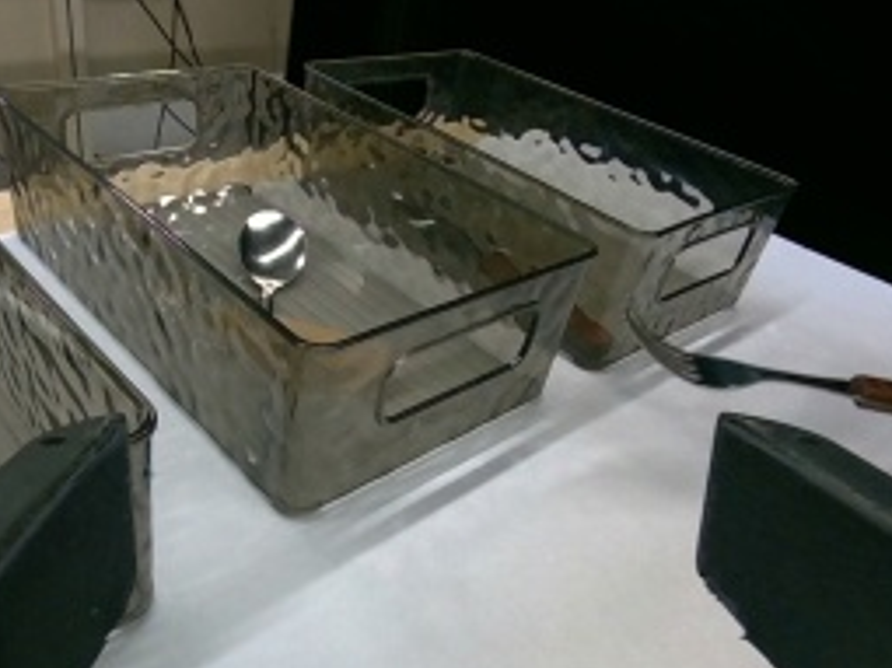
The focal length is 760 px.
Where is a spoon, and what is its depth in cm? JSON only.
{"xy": [271, 250], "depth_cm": 39.1}
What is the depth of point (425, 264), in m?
0.392
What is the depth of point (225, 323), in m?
0.259
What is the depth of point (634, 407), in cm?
36.0
